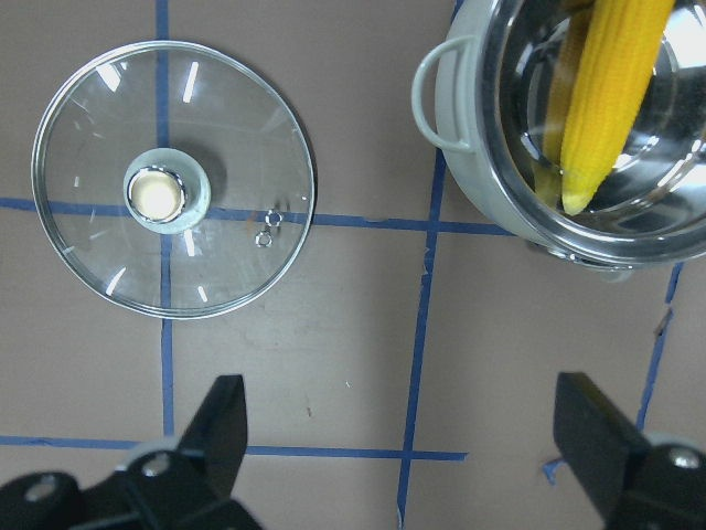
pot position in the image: (496,188)
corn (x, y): (607,89)
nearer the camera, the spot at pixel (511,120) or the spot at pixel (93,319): spot at pixel (511,120)
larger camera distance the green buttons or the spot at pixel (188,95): Not visible.
